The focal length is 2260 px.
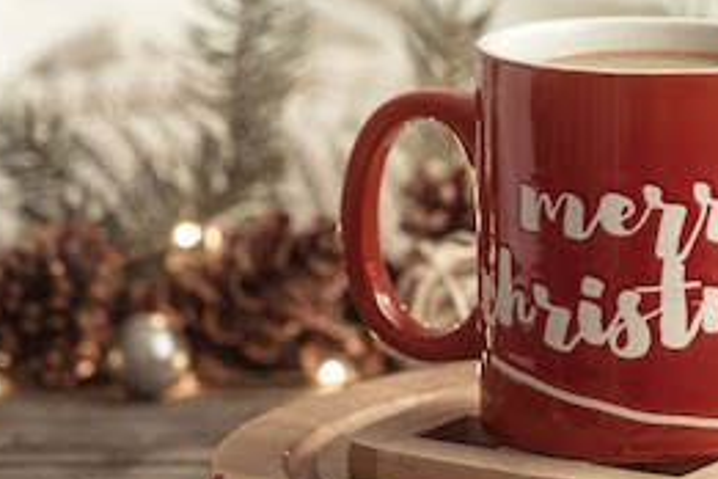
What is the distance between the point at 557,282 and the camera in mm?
745

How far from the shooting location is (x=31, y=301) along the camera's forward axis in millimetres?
1120

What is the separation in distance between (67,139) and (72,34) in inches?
12.4

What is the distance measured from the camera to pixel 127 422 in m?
1.05

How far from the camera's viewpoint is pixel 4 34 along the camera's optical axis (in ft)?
5.22

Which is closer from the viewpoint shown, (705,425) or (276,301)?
(705,425)

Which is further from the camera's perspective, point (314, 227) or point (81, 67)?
point (81, 67)

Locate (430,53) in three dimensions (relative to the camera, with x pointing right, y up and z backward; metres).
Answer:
(0.04, 0.10, -1.18)

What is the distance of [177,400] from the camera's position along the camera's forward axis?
42.8 inches

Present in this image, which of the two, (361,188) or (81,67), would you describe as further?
(81,67)

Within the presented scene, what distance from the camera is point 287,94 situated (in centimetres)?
120

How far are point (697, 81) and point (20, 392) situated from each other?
1.60 ft

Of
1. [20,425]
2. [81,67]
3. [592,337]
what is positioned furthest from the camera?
[81,67]

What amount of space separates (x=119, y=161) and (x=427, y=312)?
272mm

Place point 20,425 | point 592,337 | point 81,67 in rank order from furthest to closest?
point 81,67 > point 20,425 > point 592,337

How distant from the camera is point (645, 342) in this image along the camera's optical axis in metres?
0.74

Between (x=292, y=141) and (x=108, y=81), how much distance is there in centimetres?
15

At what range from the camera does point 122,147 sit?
1.24 metres

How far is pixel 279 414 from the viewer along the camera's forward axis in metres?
0.86

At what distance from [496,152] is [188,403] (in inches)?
14.1

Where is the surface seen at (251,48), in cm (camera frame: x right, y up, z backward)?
(-6, 10, -121)

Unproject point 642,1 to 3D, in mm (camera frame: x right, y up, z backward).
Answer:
(178, 150, -1411)

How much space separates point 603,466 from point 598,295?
56 millimetres
